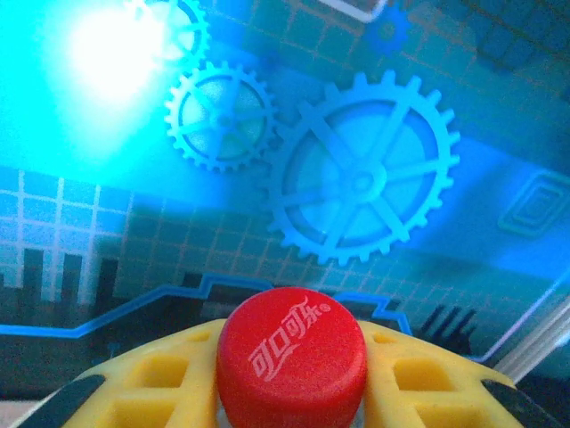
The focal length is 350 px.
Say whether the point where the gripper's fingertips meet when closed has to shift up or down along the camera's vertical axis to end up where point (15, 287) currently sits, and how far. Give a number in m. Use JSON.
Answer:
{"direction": "down", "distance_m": 0.061}

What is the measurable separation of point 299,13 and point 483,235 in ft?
1.526

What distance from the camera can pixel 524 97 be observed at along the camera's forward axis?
0.458 m

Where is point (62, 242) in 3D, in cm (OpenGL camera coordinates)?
(-27.3, -3.6, -42.3)

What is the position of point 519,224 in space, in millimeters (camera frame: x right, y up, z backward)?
(402, -18, -587)

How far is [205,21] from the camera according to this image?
0.334 meters

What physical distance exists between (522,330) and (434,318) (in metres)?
0.265

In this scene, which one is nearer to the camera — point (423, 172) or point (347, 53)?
point (347, 53)

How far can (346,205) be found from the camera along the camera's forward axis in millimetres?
491

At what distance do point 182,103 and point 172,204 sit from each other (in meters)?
0.126

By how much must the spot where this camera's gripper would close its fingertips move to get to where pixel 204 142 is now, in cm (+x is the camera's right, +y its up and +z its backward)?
(-9.4, 11.6, -30.4)

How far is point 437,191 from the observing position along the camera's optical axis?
51.2 cm

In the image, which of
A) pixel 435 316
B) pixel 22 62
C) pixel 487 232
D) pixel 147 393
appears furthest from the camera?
pixel 435 316

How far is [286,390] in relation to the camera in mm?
65

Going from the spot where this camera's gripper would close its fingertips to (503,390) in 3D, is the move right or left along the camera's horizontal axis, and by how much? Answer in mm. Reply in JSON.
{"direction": "right", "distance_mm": 36}

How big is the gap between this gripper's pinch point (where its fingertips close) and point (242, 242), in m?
0.397

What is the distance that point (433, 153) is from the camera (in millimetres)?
475

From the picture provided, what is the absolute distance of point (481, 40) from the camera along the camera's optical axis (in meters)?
0.404

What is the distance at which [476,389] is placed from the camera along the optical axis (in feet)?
0.199

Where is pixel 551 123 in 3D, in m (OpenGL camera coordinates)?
(0.381, 0.128, -0.489)

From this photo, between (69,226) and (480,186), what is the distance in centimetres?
57.2

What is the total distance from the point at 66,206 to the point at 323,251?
13.54 inches

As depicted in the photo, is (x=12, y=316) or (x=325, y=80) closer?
(x=325, y=80)

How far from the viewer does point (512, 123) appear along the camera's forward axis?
47.5 centimetres

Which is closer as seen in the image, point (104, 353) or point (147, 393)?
point (147, 393)

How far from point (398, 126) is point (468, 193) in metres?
0.180

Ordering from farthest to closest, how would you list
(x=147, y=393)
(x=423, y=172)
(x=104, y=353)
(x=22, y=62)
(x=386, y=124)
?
(x=104, y=353), (x=423, y=172), (x=386, y=124), (x=22, y=62), (x=147, y=393)
